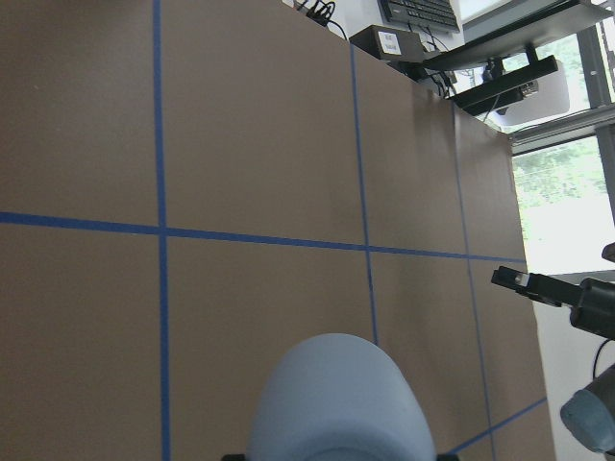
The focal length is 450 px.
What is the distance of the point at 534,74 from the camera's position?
1076mm

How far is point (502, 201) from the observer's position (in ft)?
4.156

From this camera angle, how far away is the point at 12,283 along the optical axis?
0.407m

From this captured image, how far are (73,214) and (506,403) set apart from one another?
42.03 inches

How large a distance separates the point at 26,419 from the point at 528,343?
4.030 ft

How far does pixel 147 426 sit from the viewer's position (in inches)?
18.71

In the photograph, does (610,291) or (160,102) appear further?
(610,291)

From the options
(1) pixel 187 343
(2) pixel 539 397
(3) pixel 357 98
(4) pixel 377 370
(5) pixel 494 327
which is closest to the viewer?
(4) pixel 377 370

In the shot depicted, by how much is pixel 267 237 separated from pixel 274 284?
0.067 m

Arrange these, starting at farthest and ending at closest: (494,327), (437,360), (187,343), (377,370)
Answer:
(494,327) → (437,360) → (187,343) → (377,370)

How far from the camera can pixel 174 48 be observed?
56.7cm

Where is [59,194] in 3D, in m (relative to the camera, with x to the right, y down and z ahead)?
(-0.249, -0.038, 0.447)

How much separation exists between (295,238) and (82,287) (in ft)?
1.011

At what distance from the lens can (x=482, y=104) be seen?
49.00 inches

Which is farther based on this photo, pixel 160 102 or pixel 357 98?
pixel 357 98

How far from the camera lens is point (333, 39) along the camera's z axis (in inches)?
31.93

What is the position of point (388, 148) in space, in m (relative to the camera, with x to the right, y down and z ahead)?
(0.162, -0.168, 0.891)

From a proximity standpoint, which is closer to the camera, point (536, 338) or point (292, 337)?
point (292, 337)

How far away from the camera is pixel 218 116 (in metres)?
0.602

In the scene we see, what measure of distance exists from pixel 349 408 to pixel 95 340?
0.373 meters

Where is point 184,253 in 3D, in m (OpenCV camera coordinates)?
(-0.148, 0.025, 0.535)

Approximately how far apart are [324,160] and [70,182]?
40.1 centimetres

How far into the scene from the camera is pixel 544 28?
37.39 inches
